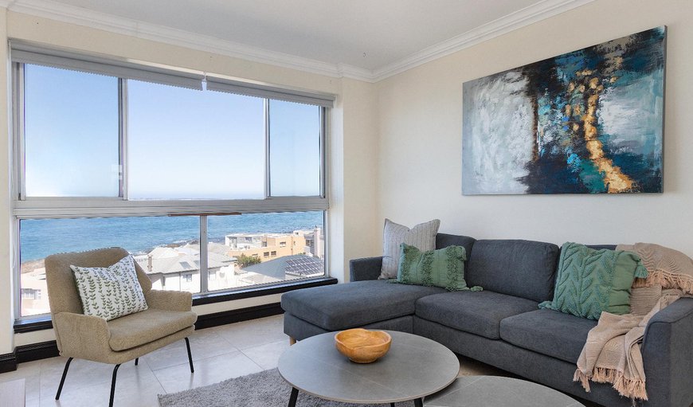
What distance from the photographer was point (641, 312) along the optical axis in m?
2.31

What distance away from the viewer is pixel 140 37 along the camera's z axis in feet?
11.5

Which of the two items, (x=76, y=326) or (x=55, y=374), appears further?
(x=55, y=374)

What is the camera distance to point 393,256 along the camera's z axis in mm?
3758

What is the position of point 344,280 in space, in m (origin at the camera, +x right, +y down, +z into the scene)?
(-0.02, 0.87, 4.64)

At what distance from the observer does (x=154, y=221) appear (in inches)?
147

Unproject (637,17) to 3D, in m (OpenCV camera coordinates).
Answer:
(1.92, -1.23, 2.71)

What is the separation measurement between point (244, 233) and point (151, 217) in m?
0.91

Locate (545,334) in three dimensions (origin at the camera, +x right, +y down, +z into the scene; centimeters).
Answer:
(111, 74, 230)

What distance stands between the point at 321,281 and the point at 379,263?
3.40 feet

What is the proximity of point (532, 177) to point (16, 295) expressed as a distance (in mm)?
4126

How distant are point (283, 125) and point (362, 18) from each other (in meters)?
1.54

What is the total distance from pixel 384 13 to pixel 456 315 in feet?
7.83

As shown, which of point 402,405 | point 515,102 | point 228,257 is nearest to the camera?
point 402,405

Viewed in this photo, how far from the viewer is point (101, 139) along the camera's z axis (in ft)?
11.4

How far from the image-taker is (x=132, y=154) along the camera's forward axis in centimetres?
362

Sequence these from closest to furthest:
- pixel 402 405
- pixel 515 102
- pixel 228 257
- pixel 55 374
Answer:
1. pixel 402 405
2. pixel 55 374
3. pixel 515 102
4. pixel 228 257

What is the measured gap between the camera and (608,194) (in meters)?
2.85

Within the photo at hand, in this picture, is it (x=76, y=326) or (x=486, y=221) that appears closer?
(x=76, y=326)

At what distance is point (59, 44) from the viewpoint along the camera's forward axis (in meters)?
3.15

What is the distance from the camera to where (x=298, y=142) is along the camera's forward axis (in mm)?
4641

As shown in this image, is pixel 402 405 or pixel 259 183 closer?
pixel 402 405

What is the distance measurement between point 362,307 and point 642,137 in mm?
2160
